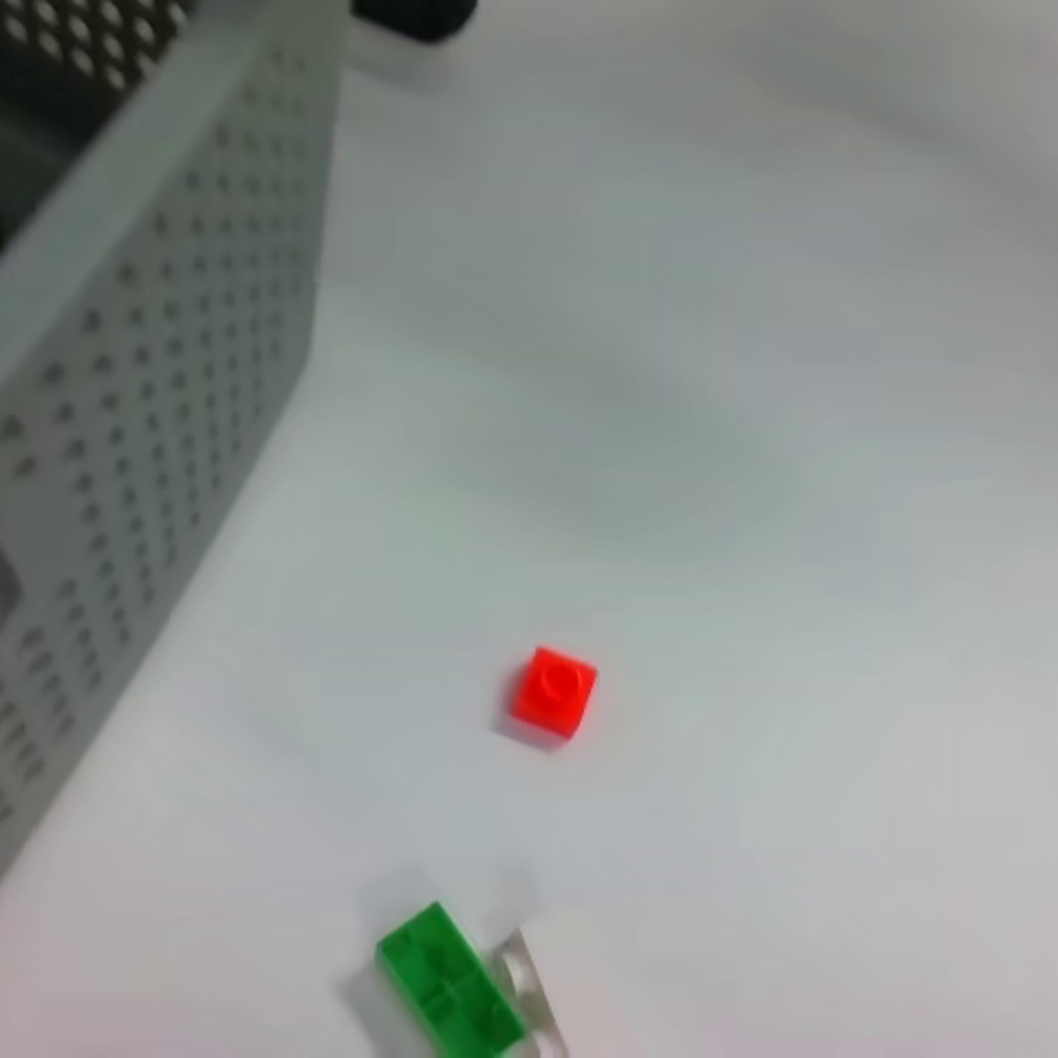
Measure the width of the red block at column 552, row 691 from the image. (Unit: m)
0.017 m
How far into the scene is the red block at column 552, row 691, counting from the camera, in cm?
30.5 cm
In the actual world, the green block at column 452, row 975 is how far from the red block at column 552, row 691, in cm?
6.6 cm
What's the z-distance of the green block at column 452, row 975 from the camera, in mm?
274 mm
